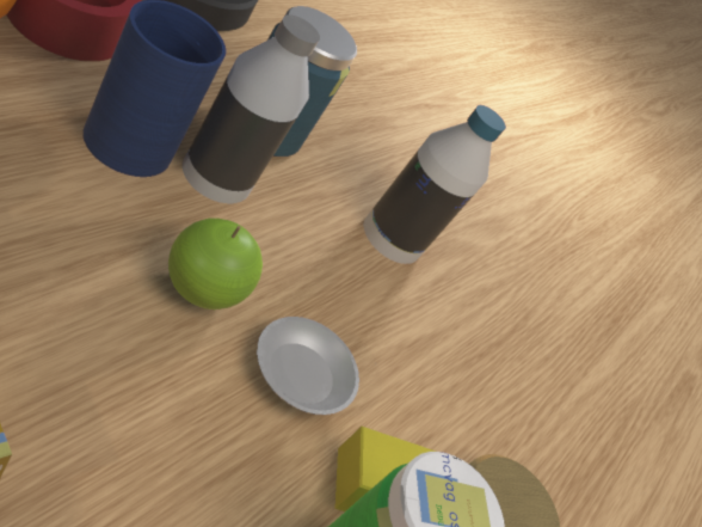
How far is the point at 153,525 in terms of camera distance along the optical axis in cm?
43.4

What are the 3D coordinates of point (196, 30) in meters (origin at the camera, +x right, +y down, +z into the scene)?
(-0.116, -0.175, 0.577)

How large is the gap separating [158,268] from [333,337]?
5.35 inches

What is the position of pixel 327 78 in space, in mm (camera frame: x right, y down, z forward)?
(-19, -155, 638)

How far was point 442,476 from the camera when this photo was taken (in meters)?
0.399

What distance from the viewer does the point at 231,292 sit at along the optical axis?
0.519 m

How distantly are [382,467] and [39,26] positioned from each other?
44.0cm

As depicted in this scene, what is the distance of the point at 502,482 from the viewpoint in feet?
1.766

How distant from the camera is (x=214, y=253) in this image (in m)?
0.510

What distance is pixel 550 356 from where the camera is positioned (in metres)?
0.724

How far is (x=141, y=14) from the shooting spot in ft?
1.818

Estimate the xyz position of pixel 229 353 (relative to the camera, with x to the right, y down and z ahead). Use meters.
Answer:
(-0.083, 0.062, 0.536)

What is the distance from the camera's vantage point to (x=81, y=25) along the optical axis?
62.4cm

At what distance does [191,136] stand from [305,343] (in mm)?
217

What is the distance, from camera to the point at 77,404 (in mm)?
457
